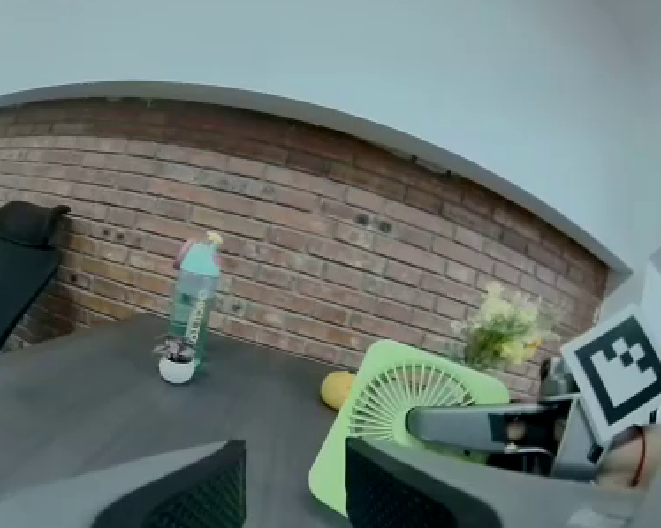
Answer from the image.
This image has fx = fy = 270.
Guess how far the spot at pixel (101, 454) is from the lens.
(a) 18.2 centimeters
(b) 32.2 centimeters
(a) 18.2 centimeters
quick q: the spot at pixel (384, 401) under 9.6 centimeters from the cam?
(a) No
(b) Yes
(a) No
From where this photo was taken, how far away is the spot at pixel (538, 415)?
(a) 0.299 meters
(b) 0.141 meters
(b) 0.141 meters
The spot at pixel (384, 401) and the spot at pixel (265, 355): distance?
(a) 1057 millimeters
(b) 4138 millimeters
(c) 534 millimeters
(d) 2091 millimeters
(c) 534 millimeters
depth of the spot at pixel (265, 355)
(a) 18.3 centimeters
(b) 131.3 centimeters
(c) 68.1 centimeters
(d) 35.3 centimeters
(c) 68.1 centimeters
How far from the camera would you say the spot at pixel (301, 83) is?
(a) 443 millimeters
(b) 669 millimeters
(b) 669 millimeters
